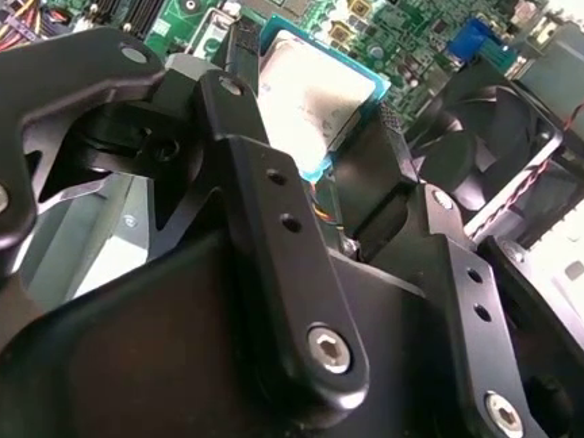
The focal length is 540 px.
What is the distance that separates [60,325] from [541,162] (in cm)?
18.9

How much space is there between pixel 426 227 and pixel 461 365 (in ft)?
0.133

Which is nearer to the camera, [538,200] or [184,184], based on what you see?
[184,184]

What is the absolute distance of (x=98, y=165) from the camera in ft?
0.346

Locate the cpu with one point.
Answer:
(304, 110)

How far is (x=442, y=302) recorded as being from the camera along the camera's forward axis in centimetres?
9.3

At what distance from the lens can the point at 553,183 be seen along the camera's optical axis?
0.215 meters

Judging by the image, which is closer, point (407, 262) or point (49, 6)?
point (407, 262)

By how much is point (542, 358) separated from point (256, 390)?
0.073 metres

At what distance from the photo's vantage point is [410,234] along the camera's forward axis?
0.389ft

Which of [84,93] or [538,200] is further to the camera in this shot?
[538,200]

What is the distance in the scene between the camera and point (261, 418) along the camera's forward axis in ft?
0.210

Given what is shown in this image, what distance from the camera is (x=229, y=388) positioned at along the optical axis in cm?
6.5

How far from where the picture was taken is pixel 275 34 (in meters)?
0.142

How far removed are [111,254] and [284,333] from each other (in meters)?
0.173

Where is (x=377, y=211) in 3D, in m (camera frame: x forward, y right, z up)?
(0.137, 0.022, 0.002)

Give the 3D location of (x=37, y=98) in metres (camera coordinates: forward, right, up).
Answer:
(0.081, -0.040, 0.019)

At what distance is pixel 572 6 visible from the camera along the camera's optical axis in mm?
275
